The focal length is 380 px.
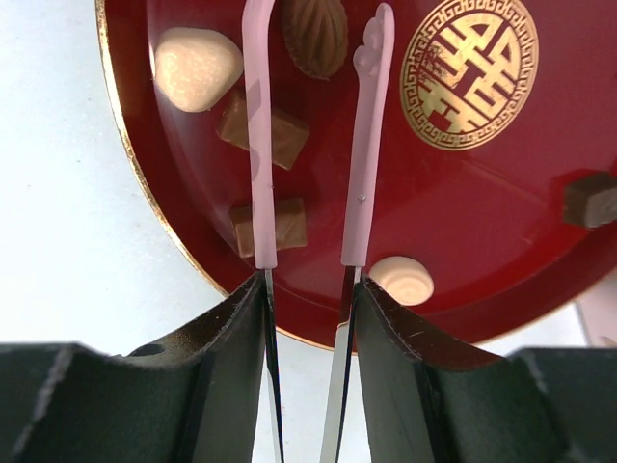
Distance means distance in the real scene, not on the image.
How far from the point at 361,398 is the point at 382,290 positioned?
0.587 ft

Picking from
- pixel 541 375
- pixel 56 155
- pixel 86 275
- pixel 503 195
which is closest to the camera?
pixel 541 375

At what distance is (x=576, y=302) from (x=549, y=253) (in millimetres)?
63

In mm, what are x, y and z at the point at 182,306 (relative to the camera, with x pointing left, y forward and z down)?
(69, 201, 38)

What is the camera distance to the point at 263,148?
13.3 centimetres

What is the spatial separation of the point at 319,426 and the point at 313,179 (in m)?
0.185

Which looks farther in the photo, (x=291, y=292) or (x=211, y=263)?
(x=291, y=292)

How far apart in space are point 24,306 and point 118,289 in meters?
0.044

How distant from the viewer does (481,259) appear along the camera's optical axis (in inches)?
8.99

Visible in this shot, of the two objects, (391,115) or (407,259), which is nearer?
(391,115)

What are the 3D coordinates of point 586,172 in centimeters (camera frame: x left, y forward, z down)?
(-15.8, 21.6, -3.6)

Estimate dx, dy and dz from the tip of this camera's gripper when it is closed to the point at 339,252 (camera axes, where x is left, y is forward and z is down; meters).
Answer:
(-0.016, 0.054, -0.007)

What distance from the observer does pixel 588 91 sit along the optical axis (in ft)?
0.632

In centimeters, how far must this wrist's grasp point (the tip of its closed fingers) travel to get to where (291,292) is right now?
6.0

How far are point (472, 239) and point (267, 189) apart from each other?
13.9cm

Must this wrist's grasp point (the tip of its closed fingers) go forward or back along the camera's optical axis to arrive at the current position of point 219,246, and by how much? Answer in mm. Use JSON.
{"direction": "forward", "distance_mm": 29}

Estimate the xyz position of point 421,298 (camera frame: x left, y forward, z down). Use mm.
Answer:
(-62, 213, 36)

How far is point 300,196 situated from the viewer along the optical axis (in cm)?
18.3

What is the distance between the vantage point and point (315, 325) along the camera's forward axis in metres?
0.203

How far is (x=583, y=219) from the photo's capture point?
213 mm

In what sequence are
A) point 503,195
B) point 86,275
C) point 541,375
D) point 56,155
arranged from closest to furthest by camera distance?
point 541,375, point 56,155, point 86,275, point 503,195

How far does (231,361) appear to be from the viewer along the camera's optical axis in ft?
0.261

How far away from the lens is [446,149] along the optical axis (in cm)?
18.9

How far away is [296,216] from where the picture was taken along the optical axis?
0.562 feet

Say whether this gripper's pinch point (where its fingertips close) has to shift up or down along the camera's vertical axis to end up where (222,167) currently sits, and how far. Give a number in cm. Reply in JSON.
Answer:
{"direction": "up", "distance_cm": 4.7}

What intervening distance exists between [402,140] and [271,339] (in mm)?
111

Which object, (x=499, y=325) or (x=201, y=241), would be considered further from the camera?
(x=499, y=325)
